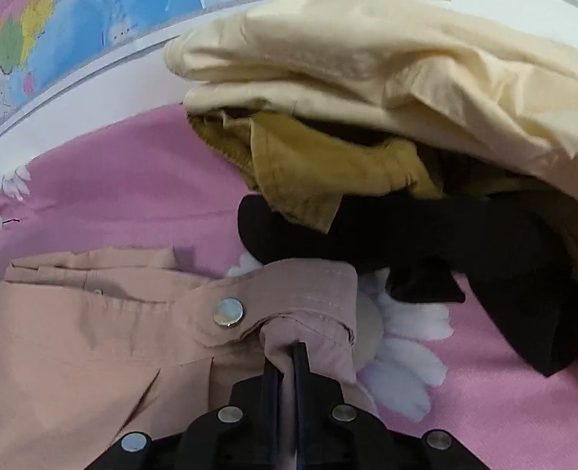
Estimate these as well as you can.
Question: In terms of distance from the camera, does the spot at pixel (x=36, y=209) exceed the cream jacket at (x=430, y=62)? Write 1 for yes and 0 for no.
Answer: 1

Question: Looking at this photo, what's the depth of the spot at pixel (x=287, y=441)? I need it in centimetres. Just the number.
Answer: 7.8

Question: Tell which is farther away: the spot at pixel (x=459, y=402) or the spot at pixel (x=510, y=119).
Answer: spot at pixel (x=459, y=402)

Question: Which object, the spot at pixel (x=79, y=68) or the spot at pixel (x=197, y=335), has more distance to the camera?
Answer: spot at pixel (x=79, y=68)

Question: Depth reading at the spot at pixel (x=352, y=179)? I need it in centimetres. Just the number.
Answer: 11.1

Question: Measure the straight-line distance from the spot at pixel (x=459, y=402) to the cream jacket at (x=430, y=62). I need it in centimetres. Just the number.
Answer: 14.8

